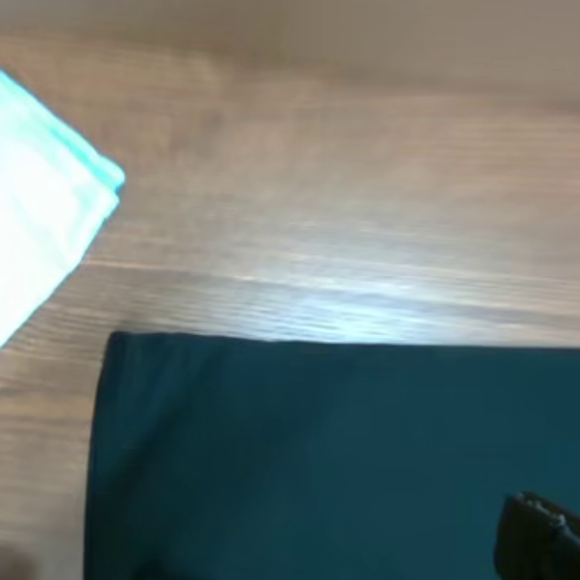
From fingertips to the black cloth seen at 309,466, what's the distance, in millimeters? -> 272mm
